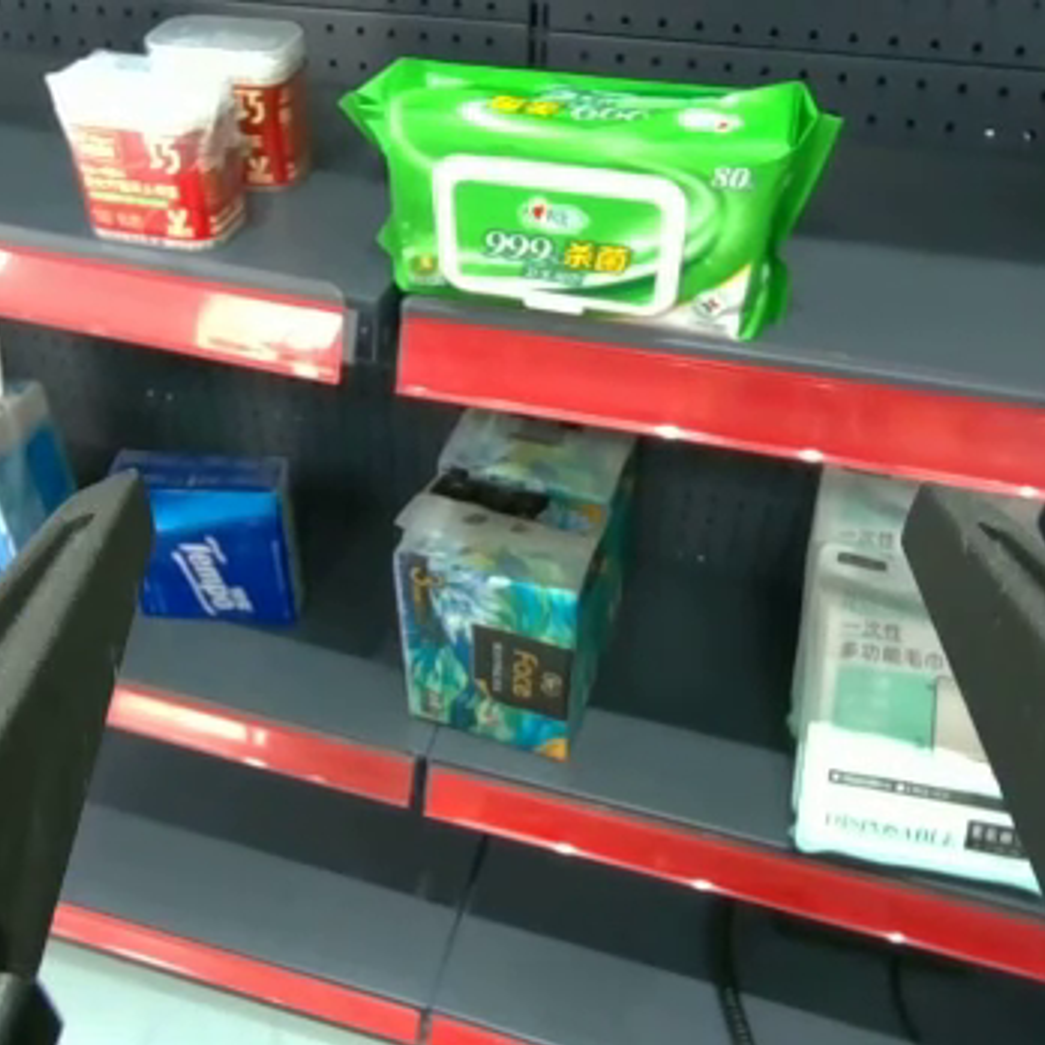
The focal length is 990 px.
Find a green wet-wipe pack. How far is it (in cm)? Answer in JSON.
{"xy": [587, 196], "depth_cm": 42.5}
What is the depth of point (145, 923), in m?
0.98
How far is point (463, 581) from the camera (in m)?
0.65
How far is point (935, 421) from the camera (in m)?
0.44
